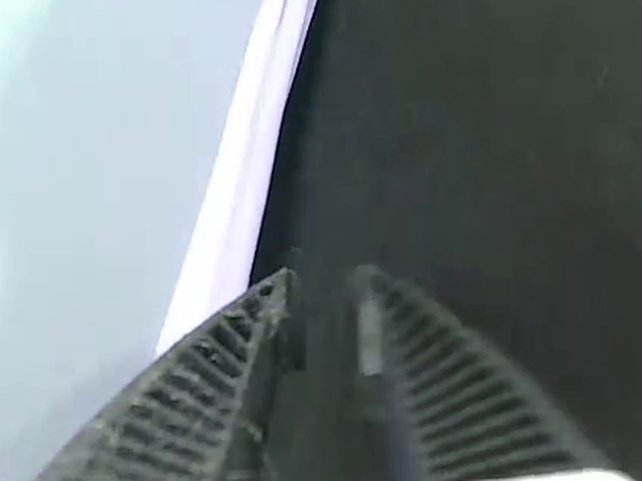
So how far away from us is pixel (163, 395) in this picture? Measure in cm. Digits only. 10.1
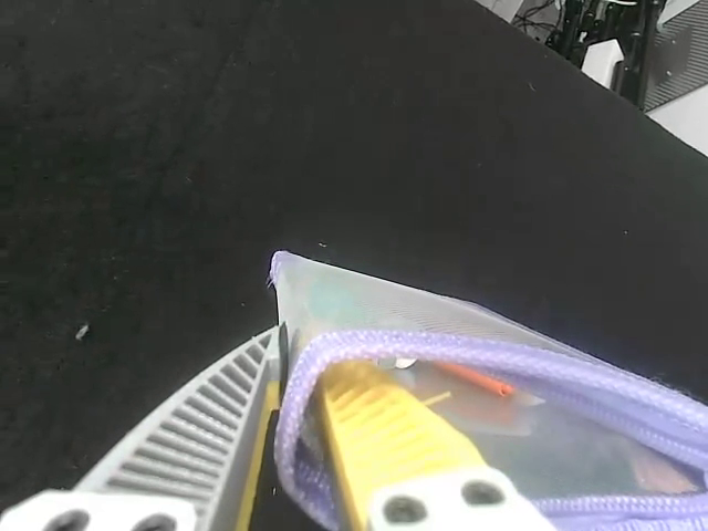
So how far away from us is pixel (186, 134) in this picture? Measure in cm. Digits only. 29.2
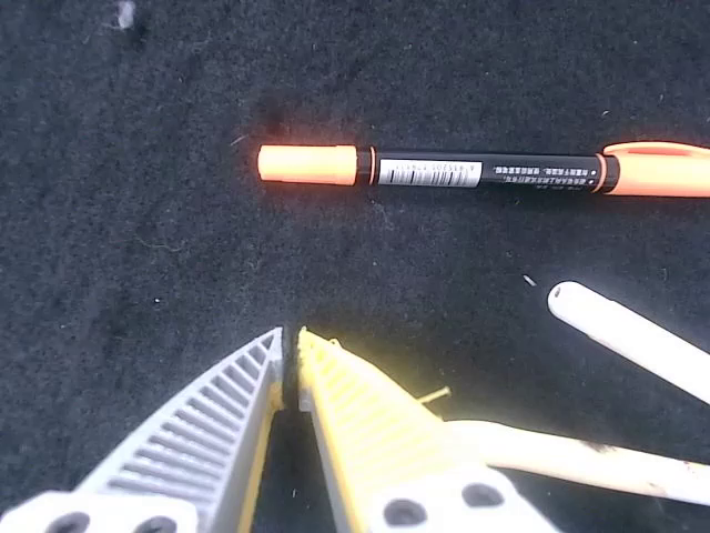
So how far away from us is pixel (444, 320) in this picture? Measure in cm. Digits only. 15.2
